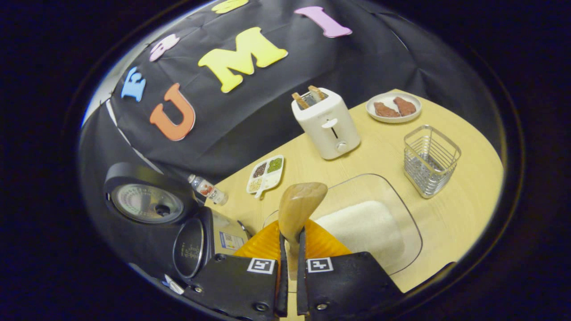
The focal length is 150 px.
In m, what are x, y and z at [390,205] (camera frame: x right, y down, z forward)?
(0.191, 0.088, 0.202)

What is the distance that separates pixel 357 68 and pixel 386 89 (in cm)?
20.1

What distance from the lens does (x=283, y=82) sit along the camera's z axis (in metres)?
0.52

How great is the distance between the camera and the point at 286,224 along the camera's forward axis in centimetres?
10.1

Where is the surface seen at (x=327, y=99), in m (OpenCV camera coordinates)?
(0.096, -0.175, 0.297)

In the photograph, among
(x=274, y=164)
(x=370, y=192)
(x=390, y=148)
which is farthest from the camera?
(x=274, y=164)

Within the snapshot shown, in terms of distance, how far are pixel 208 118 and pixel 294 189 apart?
684 millimetres

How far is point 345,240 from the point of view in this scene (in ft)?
0.68

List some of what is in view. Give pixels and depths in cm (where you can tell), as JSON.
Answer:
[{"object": "wire chopstick holder", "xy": [430, 161]}, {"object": "plate", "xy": [394, 107], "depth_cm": 35.1}, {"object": "white toaster", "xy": [326, 125], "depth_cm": 29.4}, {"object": "bottle", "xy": [208, 188], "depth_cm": 47.9}, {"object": "wooden spoon", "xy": [297, 209], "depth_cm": 9.3}, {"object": "clear glass tray", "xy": [403, 249]}]

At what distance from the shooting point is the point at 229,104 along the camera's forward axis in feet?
1.85

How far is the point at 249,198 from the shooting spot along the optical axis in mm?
473

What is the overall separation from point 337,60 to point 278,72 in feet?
0.89

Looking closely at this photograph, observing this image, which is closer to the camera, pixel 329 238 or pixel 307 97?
pixel 329 238

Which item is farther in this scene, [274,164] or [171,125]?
[171,125]

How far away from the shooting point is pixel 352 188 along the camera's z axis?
0.28 meters

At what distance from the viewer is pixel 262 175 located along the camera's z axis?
500 mm

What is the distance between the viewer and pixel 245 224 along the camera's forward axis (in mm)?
388

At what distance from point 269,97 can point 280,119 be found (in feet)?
0.41
